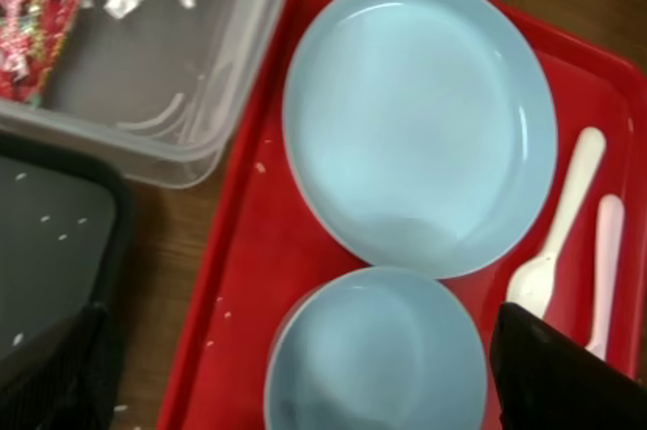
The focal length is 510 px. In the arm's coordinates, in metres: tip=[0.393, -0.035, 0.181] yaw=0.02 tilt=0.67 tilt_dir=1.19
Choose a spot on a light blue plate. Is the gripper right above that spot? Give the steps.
Light blue plate: pixel (420, 123)
Where the gripper would land: (206, 264)
Offset right in the image ≈ 0.132 m
Offset up in the image ≈ 0.085 m
Image right, in the arm's axes = (cos(yaw), sin(yaw)) = (cos(0.02), sin(0.02)) = (1.000, 0.020)
Image up, in the arm's axes = (-sin(yaw), cos(yaw)) = (-0.020, 1.000)
Move = offset right × image right + offset up × image up = 0.132 × (1.000, 0.020) + 0.085 × (-0.020, 1.000) = (0.130, 0.088) m
Goal = tip + move = (0.393, -0.035) + (0.130, 0.088) = (0.523, 0.053) m
Distance to move = √(0.130² + 0.088²) = 0.157 m
Lined up (within 0.02 m)? 0.157 ≥ 0.02, so no
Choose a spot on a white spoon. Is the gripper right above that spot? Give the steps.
White spoon: pixel (530, 287)
Where the gripper would land: (206, 264)
Offset right in the image ≈ 0.205 m
Offset up in the image ≈ -0.017 m
Image right, in the arm's axes = (cos(yaw), sin(yaw)) = (cos(0.02), sin(0.02)) = (1.000, 0.020)
Image up, in the arm's axes = (-sin(yaw), cos(yaw)) = (-0.020, 1.000)
Move = offset right × image right + offset up × image up = 0.205 × (1.000, 0.020) + (-0.017) × (-0.020, 1.000) = (0.205, -0.013) m
Goal = tip + move = (0.393, -0.035) + (0.205, -0.013) = (0.598, -0.048) m
Distance to move = √(0.205² + (-0.013)²) = 0.205 m
Lined up (within 0.02 m)? 0.205 ≥ 0.02, so no
